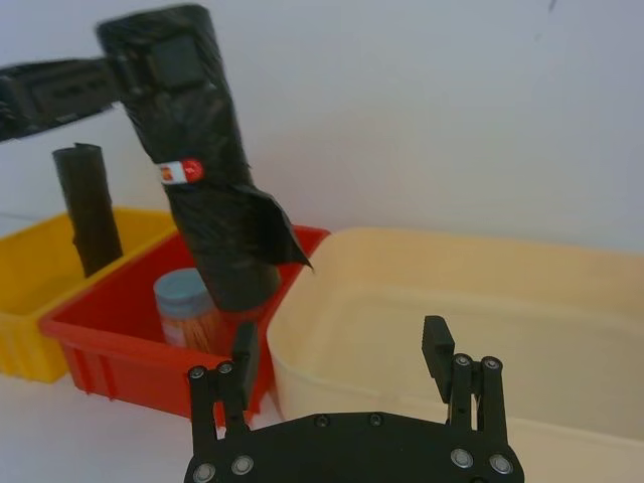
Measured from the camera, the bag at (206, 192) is 9.2 inches away.
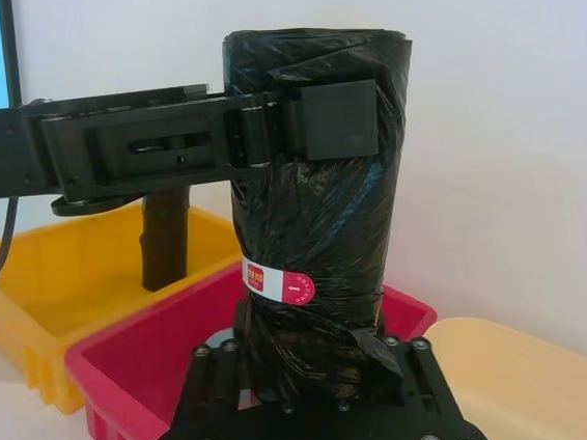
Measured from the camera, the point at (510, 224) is 14.4 inches away.
